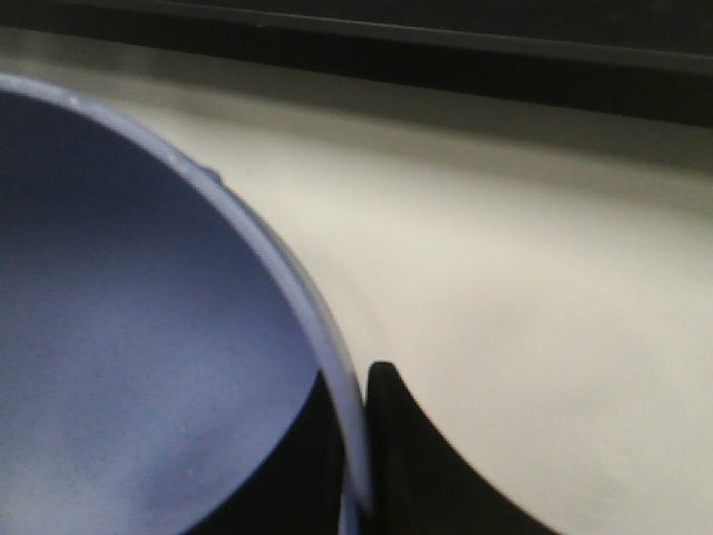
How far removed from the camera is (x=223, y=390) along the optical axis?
0.491 feet

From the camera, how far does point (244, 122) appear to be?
1.241 ft

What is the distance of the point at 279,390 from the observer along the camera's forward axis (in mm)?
146

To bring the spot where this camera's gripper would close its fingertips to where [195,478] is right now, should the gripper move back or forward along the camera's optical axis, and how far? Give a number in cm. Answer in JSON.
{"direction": "forward", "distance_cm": 3.1}

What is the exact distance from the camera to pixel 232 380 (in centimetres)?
14.9

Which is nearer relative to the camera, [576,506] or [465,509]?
[465,509]

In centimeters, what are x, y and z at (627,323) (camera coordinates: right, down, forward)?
(15.4, 3.9, 31.8)

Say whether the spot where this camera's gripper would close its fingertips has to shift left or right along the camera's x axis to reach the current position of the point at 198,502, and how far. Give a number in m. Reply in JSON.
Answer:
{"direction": "left", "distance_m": 0.044}

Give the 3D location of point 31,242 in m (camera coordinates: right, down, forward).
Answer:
(-0.087, -0.004, 0.145)

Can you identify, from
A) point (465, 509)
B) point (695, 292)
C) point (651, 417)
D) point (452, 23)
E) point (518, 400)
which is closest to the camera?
point (465, 509)

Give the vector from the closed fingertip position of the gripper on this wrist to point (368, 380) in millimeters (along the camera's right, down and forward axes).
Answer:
(1, -8, -14)

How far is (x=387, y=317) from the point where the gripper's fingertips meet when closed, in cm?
26.1

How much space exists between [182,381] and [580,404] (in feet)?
0.890

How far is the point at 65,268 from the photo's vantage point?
151mm

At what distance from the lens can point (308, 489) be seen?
70 mm

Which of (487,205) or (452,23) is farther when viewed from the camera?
(487,205)

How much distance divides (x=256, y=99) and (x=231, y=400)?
10.48 inches

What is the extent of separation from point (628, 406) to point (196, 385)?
0.913 feet

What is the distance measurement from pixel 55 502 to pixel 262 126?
0.274 m

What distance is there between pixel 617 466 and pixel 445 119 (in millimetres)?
240

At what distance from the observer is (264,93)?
1.201ft

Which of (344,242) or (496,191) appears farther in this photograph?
(344,242)

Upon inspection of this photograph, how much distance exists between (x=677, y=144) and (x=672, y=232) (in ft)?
0.153

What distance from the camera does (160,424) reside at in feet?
0.499

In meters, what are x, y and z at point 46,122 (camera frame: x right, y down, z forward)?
(-0.069, -0.029, 0.120)

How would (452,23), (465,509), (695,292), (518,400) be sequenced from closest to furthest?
(465,509)
(452,23)
(695,292)
(518,400)

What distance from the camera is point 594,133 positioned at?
297 millimetres
